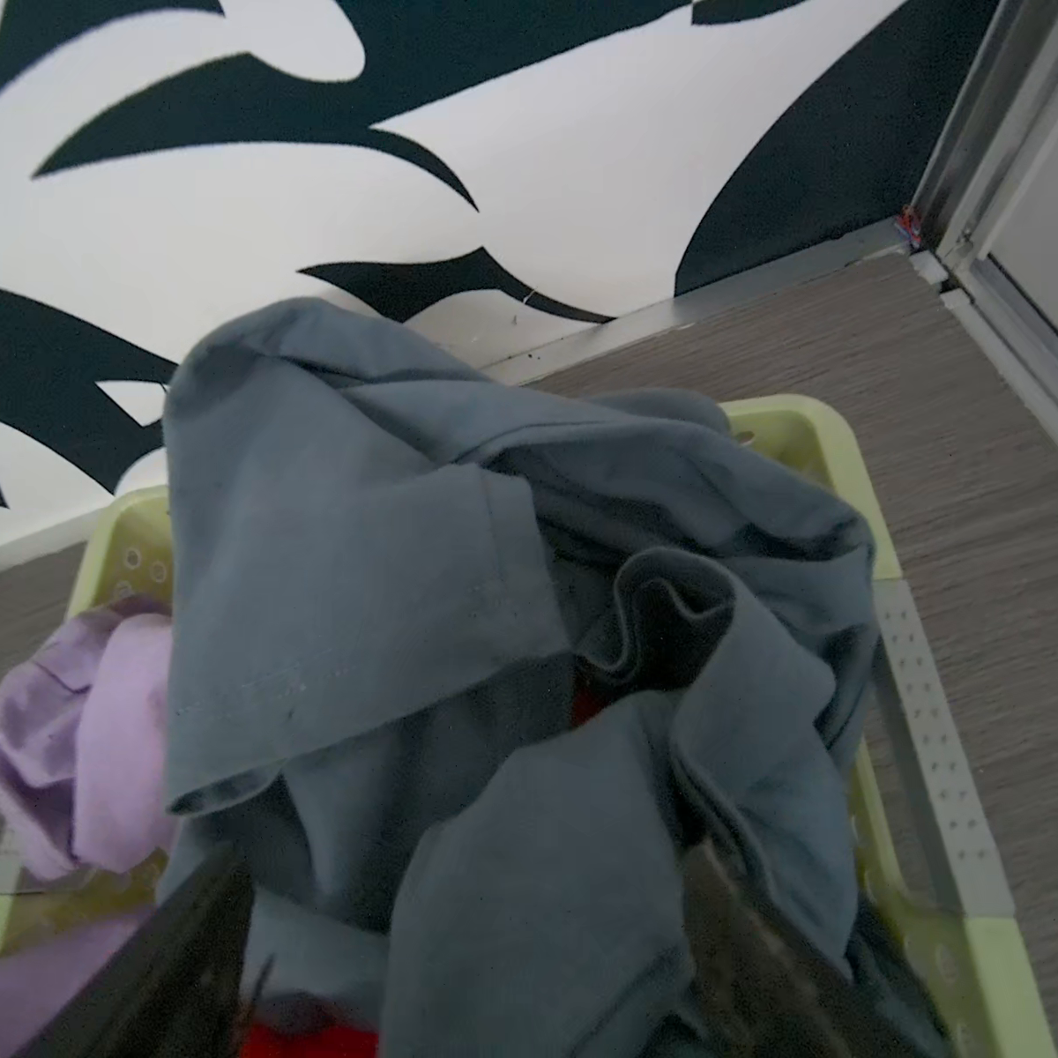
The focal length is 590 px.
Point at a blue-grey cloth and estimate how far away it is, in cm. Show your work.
Location: (443, 541)
Edges: (171, 677), (865, 677)
Size in pixels = 865 - 171 = 694 px
Physical size ~ 19.1 cm
Distance from the camera = focal length * physical size / size in pixels = 590 * 19.1 / 694 = 16.2 cm
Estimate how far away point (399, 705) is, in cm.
14.2
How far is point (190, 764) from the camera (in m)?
0.138
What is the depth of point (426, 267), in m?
0.311
